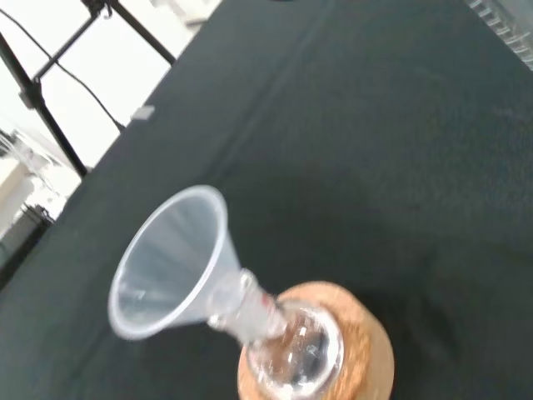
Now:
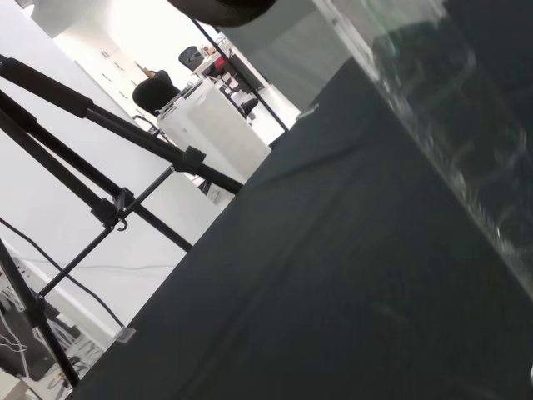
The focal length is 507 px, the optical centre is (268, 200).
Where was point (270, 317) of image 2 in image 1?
[304, 88]
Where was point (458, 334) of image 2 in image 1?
[482, 84]
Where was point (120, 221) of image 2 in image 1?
[106, 6]
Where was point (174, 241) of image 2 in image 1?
[145, 39]
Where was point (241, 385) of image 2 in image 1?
[287, 136]
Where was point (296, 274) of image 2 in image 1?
[323, 54]
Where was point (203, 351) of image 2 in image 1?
[240, 117]
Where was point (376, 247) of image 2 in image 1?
[404, 28]
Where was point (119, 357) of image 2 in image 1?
[143, 130]
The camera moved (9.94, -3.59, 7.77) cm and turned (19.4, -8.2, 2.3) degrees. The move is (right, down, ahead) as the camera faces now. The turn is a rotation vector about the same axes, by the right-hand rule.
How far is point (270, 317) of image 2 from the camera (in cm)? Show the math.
In image 1: (304, 88)
Lens distortion: small
With the camera's turn undone = (304, 88) rotated by (-19.4, 8.2, -2.3) degrees = (376, 259)
Shift in x = 376 - 270 = 106 px
Pixels from centre = 376 - 268 = 108 px
Depth = (focal length × move right - pixels from centre × move ahead) / shift = (507 × 9.94 - 108 × 7.77) / 106 = (5039.58 - 839.16) / 106 = 4200.42 / 106 = 39.6 cm
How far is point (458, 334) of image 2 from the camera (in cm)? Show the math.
In image 1: (482, 84)
Lens distortion: small
With the camera's turn undone = (482, 84) rotated by (-19.4, 8.2, -2.3) degrees = (566, 246)
Shift in x = 566 - 458 = 108 px
Pixels from centre = 566 - 268 = 298 px
Depth = (focal length × move right - pixels from centre × move ahead) / shift = (507 × 9.94 - 298 × 7.77) / 108 = (5039.58 - 2315.46) / 108 = 2724.12 / 108 = 25.2 cm
